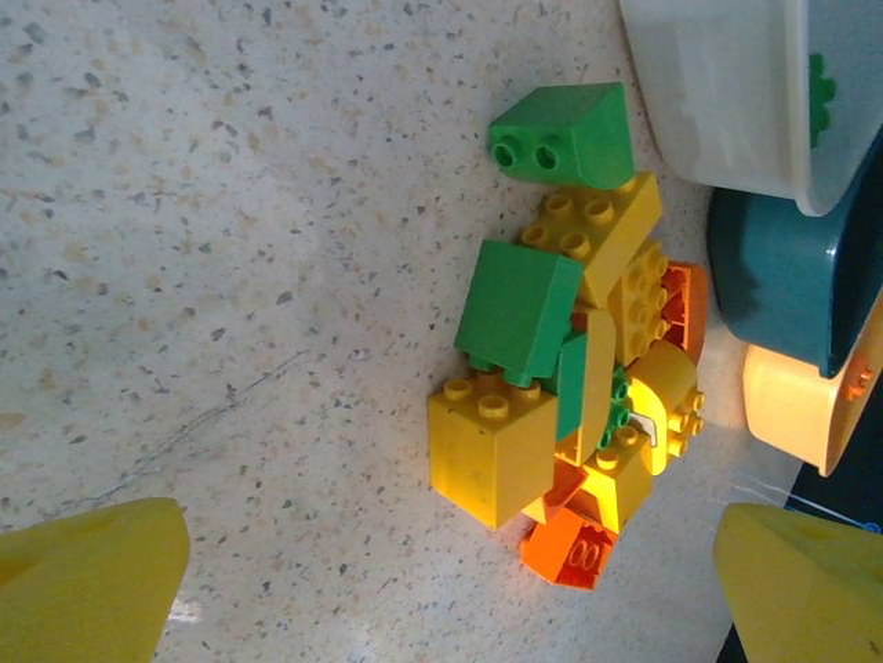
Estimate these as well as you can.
> Tearing strips off a print of this image starting at its bottom, which of the yellow lego located at (587, 224) or the green brick located at (566, 383) is torn away first?
Options: the green brick | the yellow lego
the green brick
> If the two vertical halves of the frame changed places, would the yellow lego located at (587, 224) be found to the right of the centre line?
Options: no | yes
no
> To put the yellow lego located at (587, 224) at the image centre by sliding the object itself, should it move right or left?
Options: left | right
left
